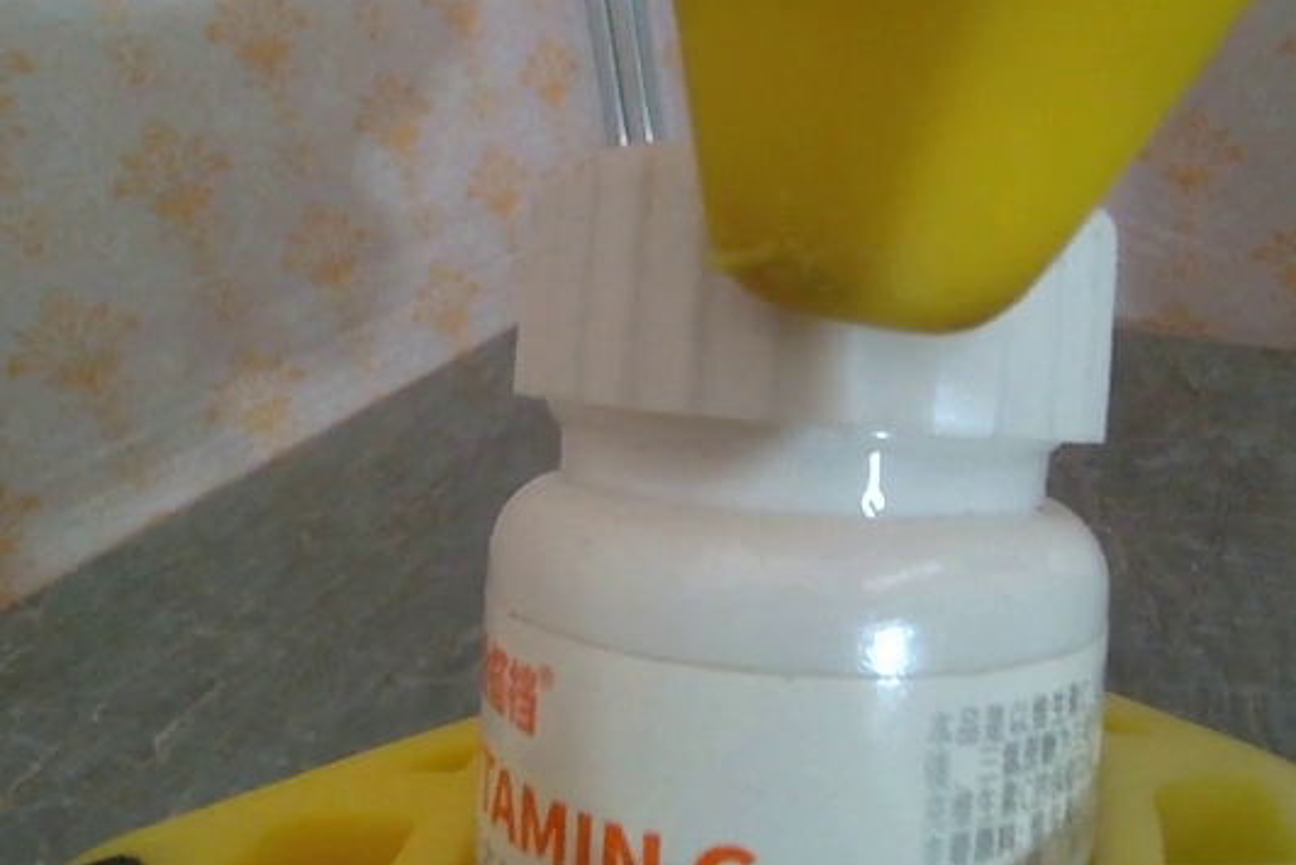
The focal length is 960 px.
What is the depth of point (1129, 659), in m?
0.339
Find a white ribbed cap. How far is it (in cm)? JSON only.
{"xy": [637, 325], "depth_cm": 5.4}
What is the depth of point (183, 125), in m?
0.483
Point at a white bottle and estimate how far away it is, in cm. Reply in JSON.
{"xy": [792, 683], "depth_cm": 5.2}
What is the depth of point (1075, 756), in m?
0.060
